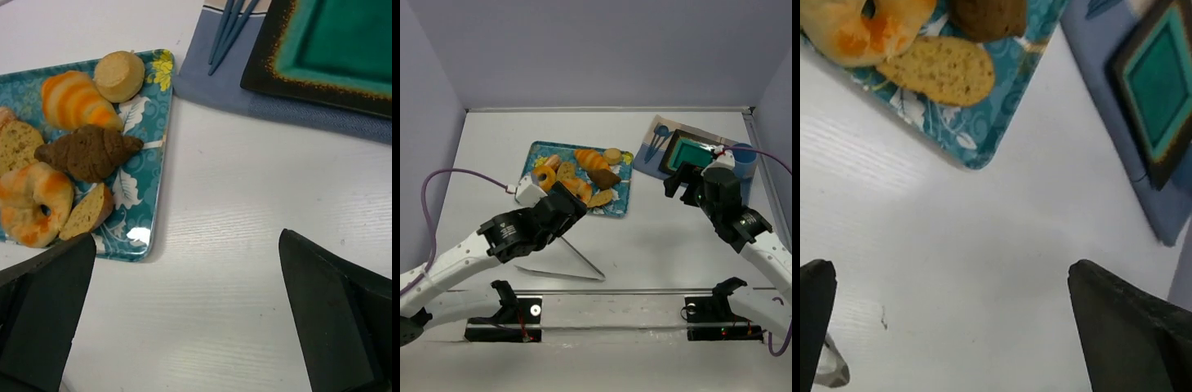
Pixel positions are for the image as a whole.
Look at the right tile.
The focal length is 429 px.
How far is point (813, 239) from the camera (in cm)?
32.3
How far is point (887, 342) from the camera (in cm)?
38.1
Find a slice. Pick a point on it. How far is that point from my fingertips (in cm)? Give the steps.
Where the fingertips would meet: pixel (951, 269), depth ≈ 14.9 cm
Slice: pixel (938, 70), depth ≈ 33.2 cm
Ahead = object depth - fingertip depth = 33.2 - 14.9 = 18.3 cm
Right of the fingertips ≈ -1.7 cm
Down from the fingertips ≈ -13.5 cm
Total distance = sqrt(ahead^2 + right^2 + down^2) = sqrt(18.3^2 + (-1.7)^2 + (-13.5)^2) = 22.8 cm
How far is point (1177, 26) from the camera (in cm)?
57.4
